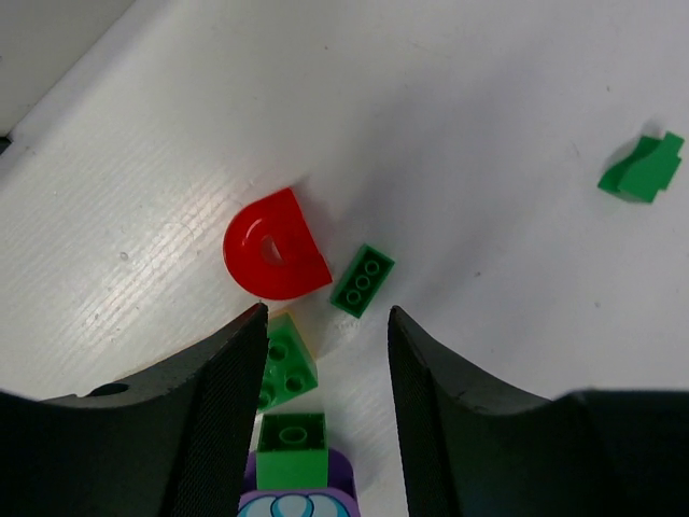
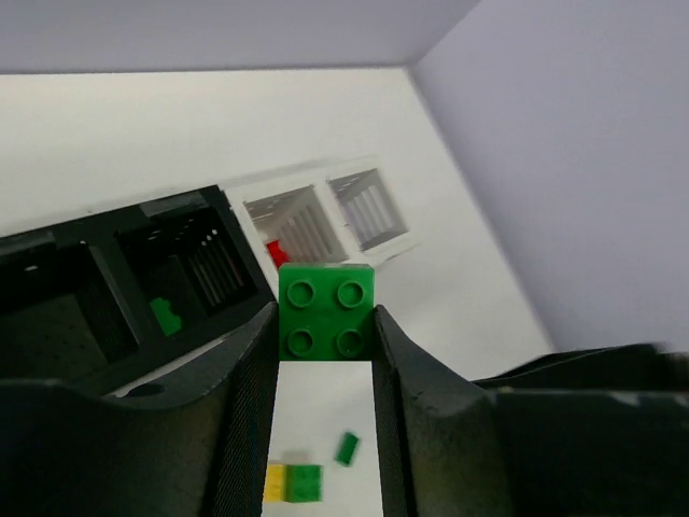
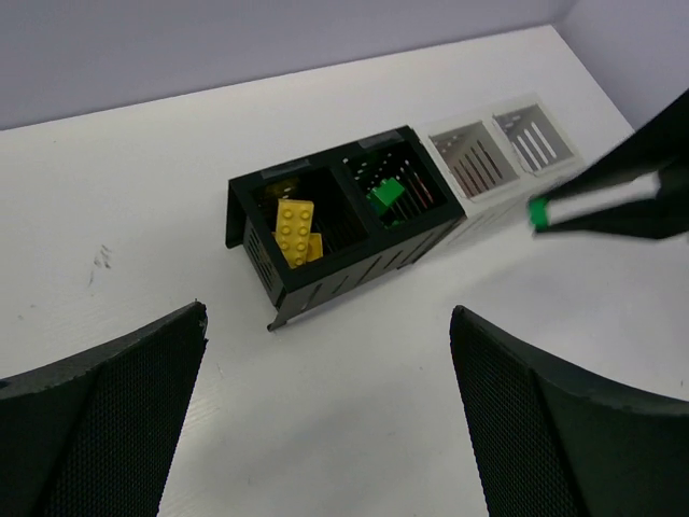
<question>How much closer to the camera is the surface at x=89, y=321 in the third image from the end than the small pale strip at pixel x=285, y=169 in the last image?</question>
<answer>0.162 m</answer>
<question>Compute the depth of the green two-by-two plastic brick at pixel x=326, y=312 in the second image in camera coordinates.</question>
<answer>0.137 m</answer>
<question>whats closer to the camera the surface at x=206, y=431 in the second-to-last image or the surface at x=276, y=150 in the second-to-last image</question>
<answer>the surface at x=206, y=431 in the second-to-last image</answer>
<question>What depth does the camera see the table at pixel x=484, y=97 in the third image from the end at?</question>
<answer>0.193 m</answer>
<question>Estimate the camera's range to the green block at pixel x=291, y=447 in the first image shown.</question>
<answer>0.191 m</answer>
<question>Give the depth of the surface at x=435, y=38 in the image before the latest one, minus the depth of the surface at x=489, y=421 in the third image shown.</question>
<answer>0.640 m</answer>
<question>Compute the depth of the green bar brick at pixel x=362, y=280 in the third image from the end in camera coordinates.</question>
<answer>0.199 m</answer>
